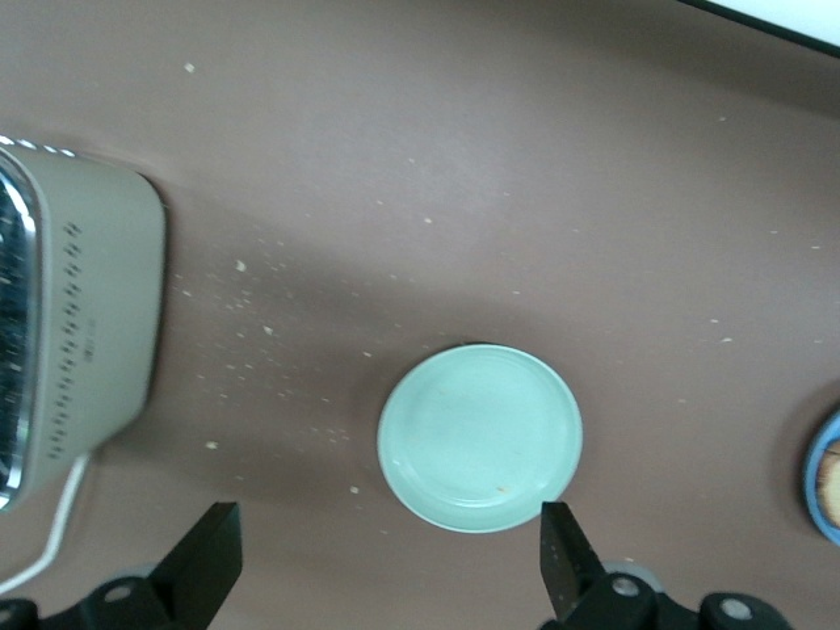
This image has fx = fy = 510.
How far does the blue plate at pixel (482, 429) sit from the gripper fingertips? Report lengths in millimeters. Number only.

365

